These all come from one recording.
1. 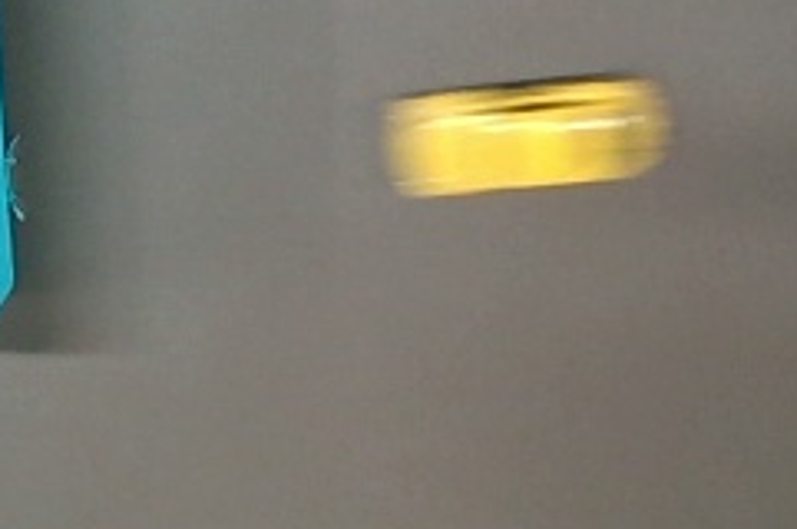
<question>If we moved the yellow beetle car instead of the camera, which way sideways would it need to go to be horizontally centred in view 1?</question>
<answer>left</answer>
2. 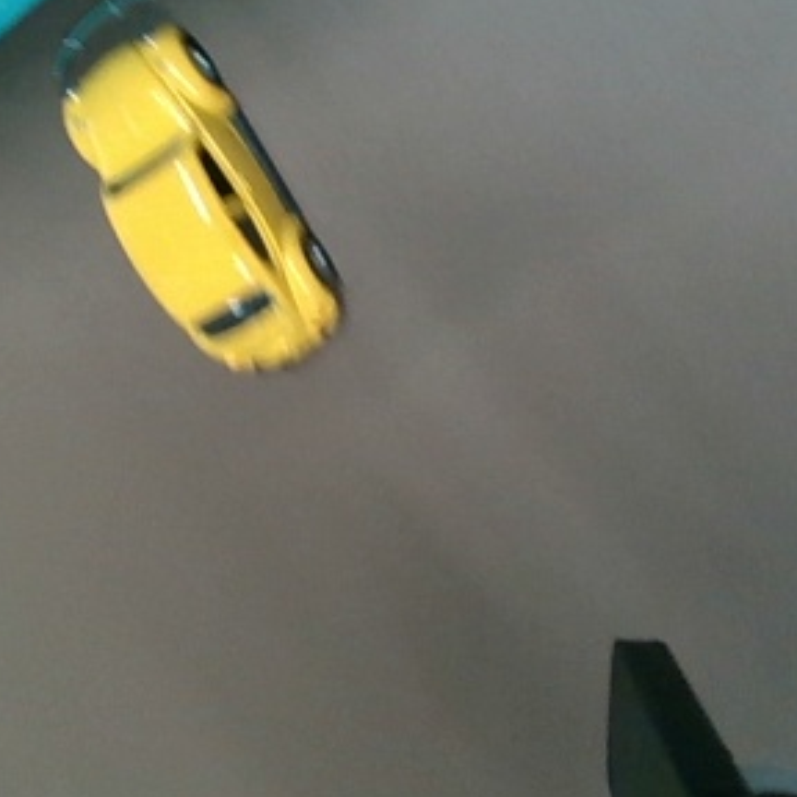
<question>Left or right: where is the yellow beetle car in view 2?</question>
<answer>left</answer>
